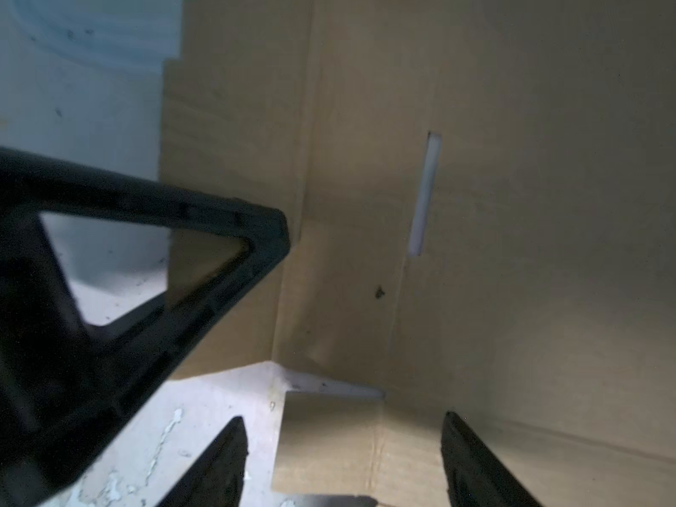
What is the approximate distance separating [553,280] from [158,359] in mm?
124

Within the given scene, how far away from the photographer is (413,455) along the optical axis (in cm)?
10.8

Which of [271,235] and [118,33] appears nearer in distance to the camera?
[271,235]

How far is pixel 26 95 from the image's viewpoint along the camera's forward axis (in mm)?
126

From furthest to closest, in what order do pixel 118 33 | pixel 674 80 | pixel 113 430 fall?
1. pixel 118 33
2. pixel 674 80
3. pixel 113 430

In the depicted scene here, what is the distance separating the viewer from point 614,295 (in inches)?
3.73

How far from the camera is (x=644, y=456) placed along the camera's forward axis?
95mm

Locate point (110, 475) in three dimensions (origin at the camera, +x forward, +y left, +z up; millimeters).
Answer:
(129, 105, -96)

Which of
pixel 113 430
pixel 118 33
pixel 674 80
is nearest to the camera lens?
pixel 113 430

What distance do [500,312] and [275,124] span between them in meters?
0.099

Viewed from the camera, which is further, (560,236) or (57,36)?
(57,36)

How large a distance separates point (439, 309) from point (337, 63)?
90 millimetres

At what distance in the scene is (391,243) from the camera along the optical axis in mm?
105

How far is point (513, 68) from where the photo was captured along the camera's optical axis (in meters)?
0.096

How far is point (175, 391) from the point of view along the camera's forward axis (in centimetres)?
12.2

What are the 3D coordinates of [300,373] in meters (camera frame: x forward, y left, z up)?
(0.113, 0.015, -0.046)

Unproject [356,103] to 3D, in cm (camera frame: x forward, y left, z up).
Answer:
(10.4, -0.7, 5.0)

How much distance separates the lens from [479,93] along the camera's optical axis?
0.098 metres

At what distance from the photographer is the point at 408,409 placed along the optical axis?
10.8 cm

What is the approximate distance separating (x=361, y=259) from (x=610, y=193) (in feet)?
0.276

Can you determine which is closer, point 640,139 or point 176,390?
point 640,139

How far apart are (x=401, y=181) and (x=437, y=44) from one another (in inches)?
1.72

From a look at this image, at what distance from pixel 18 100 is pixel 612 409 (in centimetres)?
25.9
